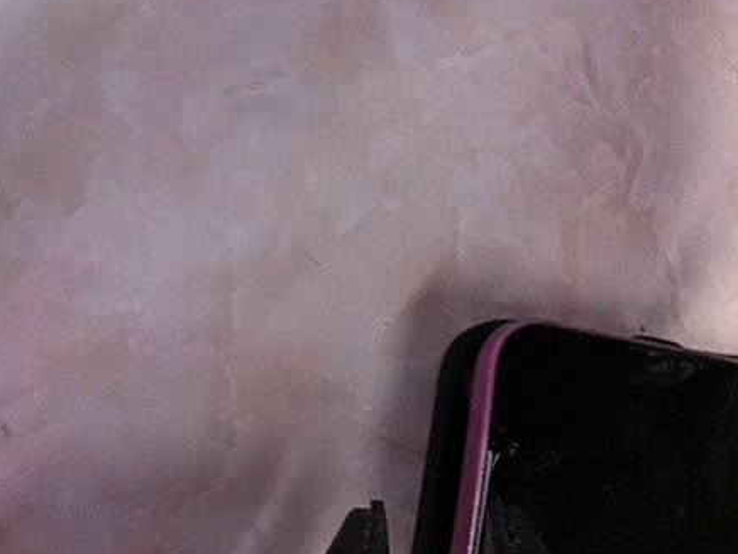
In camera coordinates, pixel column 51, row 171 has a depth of fourteen centimetres.
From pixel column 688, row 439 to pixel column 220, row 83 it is sixteen centimetres.
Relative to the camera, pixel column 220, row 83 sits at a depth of fifteen centimetres.
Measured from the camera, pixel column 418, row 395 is fourteen centimetres away.
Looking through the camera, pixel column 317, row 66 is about sixteen centimetres away.
